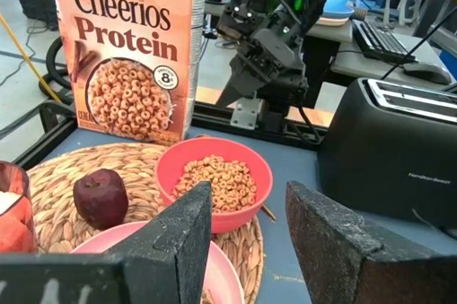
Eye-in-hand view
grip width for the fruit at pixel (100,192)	5.5 cm
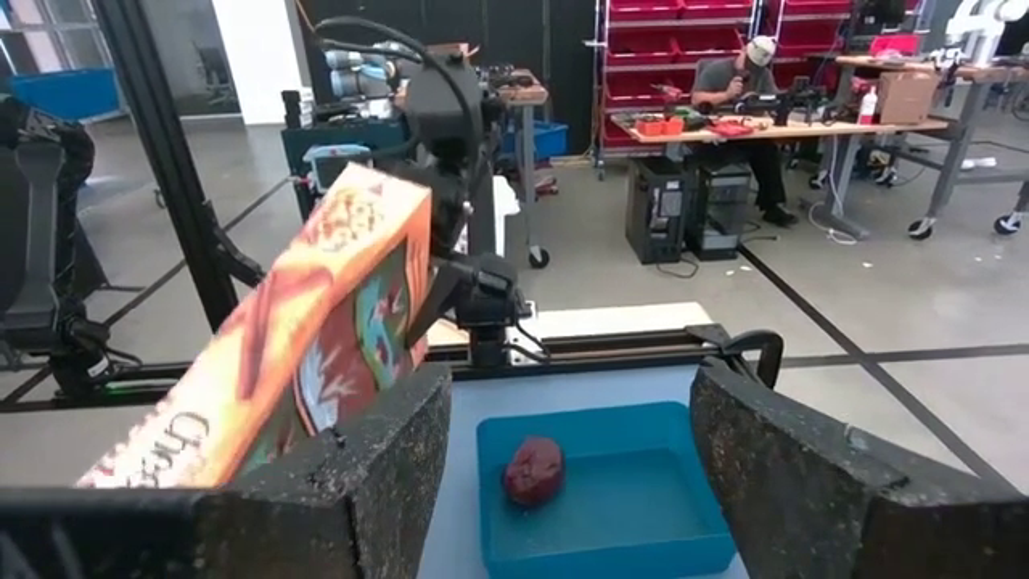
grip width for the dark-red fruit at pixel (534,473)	6.3 cm
